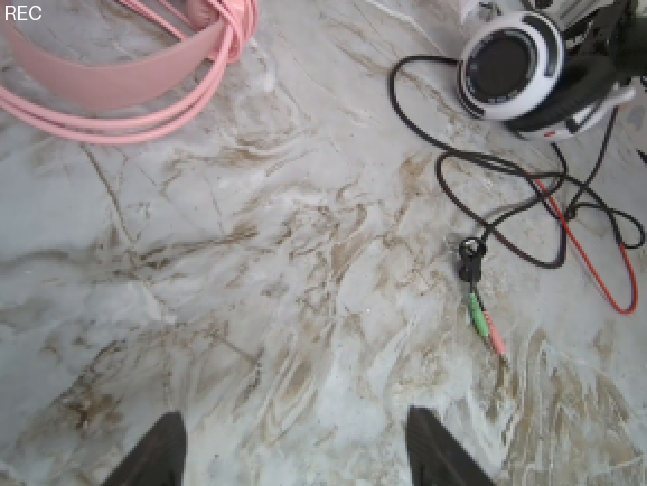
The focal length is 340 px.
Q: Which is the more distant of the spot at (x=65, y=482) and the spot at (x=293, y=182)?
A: The spot at (x=293, y=182)
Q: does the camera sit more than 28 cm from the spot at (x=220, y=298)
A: No
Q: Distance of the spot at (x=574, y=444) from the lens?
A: Around 30.3 cm
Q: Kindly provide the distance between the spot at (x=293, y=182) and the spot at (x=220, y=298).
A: Around 10.5 cm
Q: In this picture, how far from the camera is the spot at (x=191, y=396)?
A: Around 18.8 cm
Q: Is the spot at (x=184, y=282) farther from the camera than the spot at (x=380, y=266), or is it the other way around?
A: The spot at (x=380, y=266)
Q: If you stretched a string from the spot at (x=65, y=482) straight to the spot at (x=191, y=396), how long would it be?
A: Around 6.4 cm
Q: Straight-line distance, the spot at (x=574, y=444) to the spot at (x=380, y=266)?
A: Around 21.7 cm
